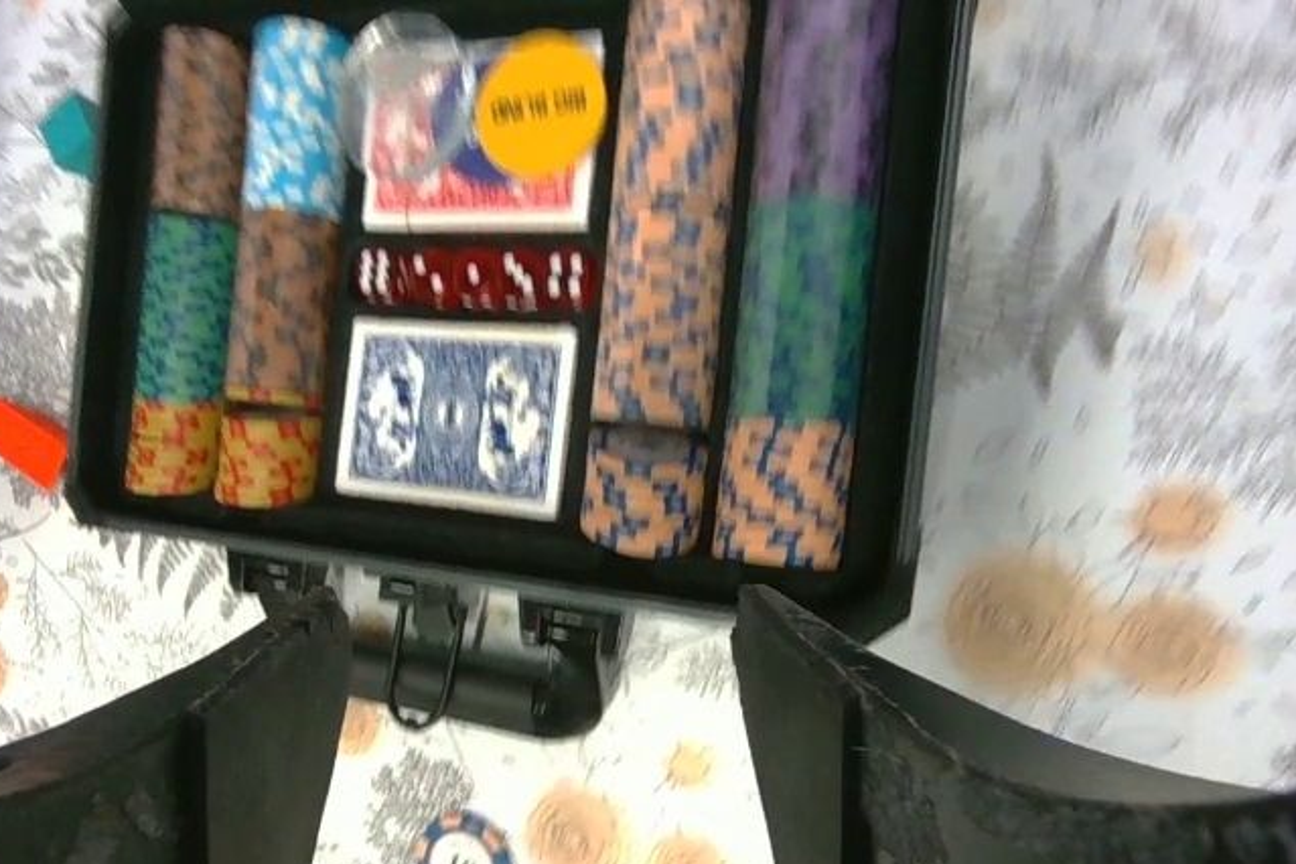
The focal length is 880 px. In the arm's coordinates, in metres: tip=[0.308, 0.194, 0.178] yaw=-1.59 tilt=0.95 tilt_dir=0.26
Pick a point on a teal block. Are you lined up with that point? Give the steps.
Teal block: at (67, 126)
Going straight down, the gripper lands at: (700, 565)
Error right in the picture ≈ -0.283 m
Error up in the picture ≈ 0.192 m
Picture right, in the arm's axes = (cos(yaw), sin(yaw)) = (cos(-1.59), sin(-1.59)) = (-0.019, -1.000)
Picture up, in the arm's axes = (-sin(yaw), cos(yaw)) = (1.000, -0.019)
Move = error right × picture right + error up × picture up = -0.283 × (-0.019, -1.000) + 0.192 × (1.000, -0.019) = (0.197, 0.279) m
Target = tip + move = (0.308, 0.194) + (0.197, 0.279) = (0.505, 0.473) m
Length of the move = √(0.197² + 0.279²) = 0.342 m
Lined up (within 0.02 m)? 0.342 ≥ 0.02, so no
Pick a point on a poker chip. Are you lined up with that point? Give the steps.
Poker chip: at (463, 856)
Going straight down, the gripper lands at: (700, 565)
Error right in the picture ≈ -0.103 m
Error up in the picture ≈ -0.118 m
Picture right, in the arm's axes = (cos(yaw), sin(yaw)) = (cos(-1.59), sin(-1.59)) = (-0.019, -1.000)
Picture up, in the arm's axes = (-sin(yaw), cos(yaw)) = (1.000, -0.019)
Move = error right × picture right + error up × picture up = -0.103 × (-0.019, -1.000) + (-0.118) × (1.000, -0.019) = (-0.116, 0.105) m
Target = tip + move = (0.308, 0.194) + (-0.116, 0.105) = (0.192, 0.299) m
Length of the move = √((-0.116)² + 0.105²) = 0.156 m
Lined up (within 0.02 m)? 0.156 ≥ 0.02, so no
